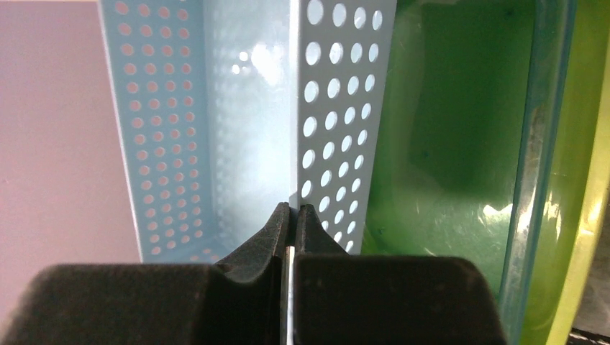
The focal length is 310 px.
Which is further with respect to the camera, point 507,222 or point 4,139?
point 4,139

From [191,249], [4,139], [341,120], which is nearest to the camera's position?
[341,120]

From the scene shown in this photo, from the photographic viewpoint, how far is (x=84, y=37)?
604mm

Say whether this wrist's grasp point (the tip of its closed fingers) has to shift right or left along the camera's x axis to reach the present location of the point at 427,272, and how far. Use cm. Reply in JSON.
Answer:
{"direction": "right", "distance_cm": 1.8}

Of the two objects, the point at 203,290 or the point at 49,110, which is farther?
the point at 49,110

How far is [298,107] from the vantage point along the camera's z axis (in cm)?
12.2

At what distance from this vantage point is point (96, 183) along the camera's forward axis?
586 millimetres

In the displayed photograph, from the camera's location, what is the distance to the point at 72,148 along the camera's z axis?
1.879 ft

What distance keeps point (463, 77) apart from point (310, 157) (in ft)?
0.689

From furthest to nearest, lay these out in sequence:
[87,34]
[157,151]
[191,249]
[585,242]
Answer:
[87,34]
[191,249]
[157,151]
[585,242]

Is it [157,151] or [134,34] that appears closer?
[134,34]

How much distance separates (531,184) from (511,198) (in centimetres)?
11.1

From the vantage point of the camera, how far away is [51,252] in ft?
1.771

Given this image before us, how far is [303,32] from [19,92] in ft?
2.206

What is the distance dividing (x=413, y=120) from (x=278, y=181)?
16.7cm

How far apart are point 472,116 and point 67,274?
30.5cm

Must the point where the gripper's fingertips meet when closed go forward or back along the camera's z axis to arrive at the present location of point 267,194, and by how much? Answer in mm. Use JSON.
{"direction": "forward", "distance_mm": 122}

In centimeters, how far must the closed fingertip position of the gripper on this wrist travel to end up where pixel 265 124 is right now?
11.8

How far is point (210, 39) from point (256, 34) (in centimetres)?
6.3

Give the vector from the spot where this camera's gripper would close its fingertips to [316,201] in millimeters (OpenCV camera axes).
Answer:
(9, -4, 1)

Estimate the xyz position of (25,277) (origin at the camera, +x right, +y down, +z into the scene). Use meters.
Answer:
(-0.479, 0.178, 0.519)

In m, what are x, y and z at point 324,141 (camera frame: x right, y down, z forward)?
(0.006, -0.013, 0.141)

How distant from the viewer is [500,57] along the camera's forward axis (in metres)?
0.248

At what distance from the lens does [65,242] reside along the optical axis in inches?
21.72

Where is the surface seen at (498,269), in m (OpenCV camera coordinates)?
(0.181, 0.095, 0.299)

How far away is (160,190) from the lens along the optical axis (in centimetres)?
28.5

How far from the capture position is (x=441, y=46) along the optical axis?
11.21 inches
